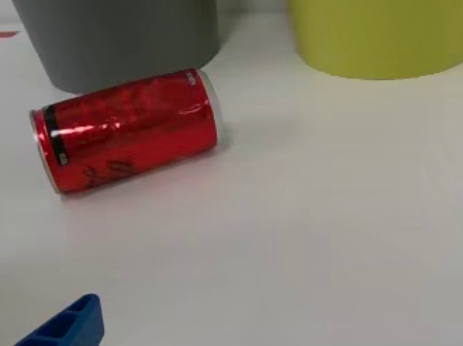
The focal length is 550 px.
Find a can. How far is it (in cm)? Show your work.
Location: (86, 141)
Opposite edges: (40, 156), (215, 101)
Span in the image = sqrt((215 - 40)^2 + (156 - 101)^2) = 183 px
True span ≈ 10.2 cm
Distance from the camera = focal length * true span / span in the image = 550 * 10.2 / 183 = 30.7 cm
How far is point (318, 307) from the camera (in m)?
0.242
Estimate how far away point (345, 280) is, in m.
0.254
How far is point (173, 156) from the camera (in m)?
0.339
